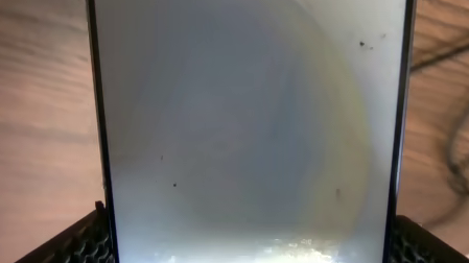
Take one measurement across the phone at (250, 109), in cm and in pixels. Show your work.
Physical span ~ 7.4 cm
Edge pixels: (97, 109), (404, 109)
Span in the image = 404 - 97 = 307 px
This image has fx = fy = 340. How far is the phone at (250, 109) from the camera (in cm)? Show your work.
Depth = focal length * physical span / span in the image = 340 * 7.4 / 307 = 8.2 cm
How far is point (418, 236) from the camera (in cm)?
7.8
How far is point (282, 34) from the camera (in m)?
0.076
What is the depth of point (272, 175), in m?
0.084
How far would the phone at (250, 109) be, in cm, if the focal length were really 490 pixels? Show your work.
Depth = focal length * physical span / span in the image = 490 * 7.4 / 307 = 11.8 cm
